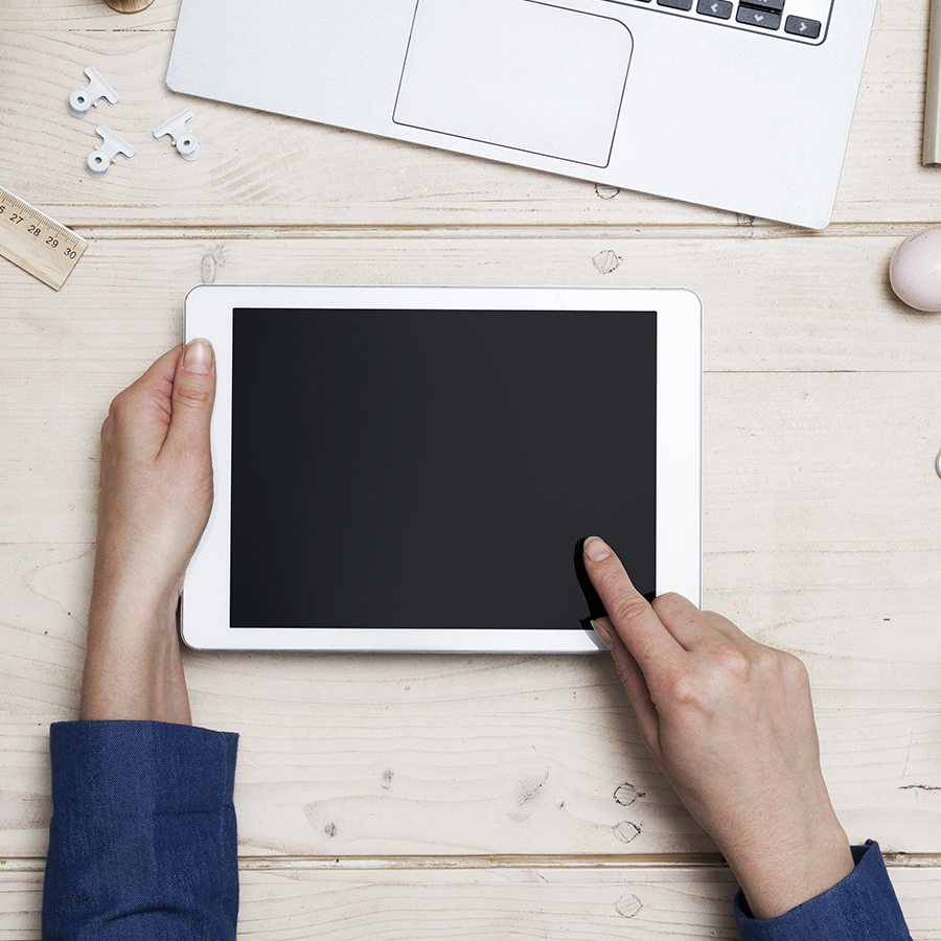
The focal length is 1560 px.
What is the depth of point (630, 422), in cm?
72.5
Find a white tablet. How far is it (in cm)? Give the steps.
Location: (442, 463)
Edge pixels: (216, 497), (697, 426)
Size in pixels = √((697 − 216)² + (497 − 426)²) = 486 px
Real size ≈ 22.6 cm
Depth = focal length × real size / size in pixels = 1560 × 22.6 / 486 = 72.5 cm
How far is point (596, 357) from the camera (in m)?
0.72
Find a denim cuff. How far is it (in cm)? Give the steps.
Location: (139, 769)
Edge pixels: (53, 766), (233, 769)
Size in pixels = √((233 − 53)² + (769 − 766)²) = 180 px
Real size ≈ 8.4 cm
Depth = focal length × real size / size in pixels = 1560 × 8.4 / 180 = 72.8 cm
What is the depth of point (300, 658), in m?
0.75
